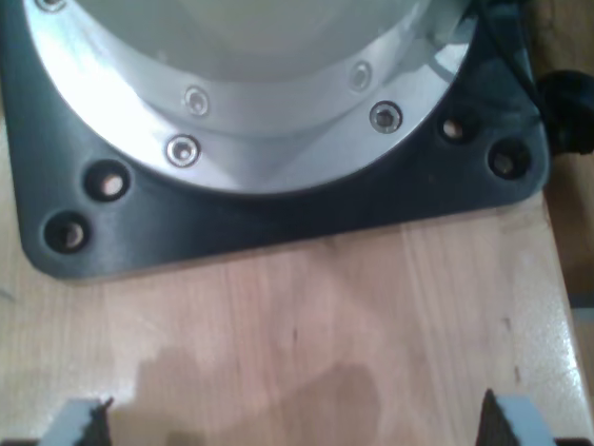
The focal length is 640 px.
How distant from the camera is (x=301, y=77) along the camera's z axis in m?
0.10

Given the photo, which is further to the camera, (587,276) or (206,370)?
(587,276)

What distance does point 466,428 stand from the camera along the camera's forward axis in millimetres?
179

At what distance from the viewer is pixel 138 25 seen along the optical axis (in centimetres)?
9.1

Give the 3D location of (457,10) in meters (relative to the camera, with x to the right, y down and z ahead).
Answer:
(0.029, -0.038, 0.118)

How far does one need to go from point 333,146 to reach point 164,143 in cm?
4.3

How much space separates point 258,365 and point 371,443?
0.125 ft

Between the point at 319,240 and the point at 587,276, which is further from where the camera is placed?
the point at 587,276

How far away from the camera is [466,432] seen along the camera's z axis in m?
0.18

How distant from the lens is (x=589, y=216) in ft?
3.30

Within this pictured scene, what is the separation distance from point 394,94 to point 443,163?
55 mm

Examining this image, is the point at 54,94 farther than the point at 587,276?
No

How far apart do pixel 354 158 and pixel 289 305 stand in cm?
4.7

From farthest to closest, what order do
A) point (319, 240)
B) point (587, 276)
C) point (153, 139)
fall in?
point (587, 276)
point (319, 240)
point (153, 139)

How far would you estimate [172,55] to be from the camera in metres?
0.10

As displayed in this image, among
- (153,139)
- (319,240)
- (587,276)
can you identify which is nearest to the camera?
(153,139)

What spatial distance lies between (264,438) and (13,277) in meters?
0.08

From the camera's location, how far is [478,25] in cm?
15.4

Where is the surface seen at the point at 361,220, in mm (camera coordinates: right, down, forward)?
(18, -1, 179)

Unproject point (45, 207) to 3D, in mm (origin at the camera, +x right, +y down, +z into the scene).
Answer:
(-68, -4, 178)

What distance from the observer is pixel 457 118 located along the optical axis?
0.17m

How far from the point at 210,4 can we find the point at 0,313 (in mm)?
132

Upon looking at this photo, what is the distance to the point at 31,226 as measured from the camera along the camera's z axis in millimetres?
177
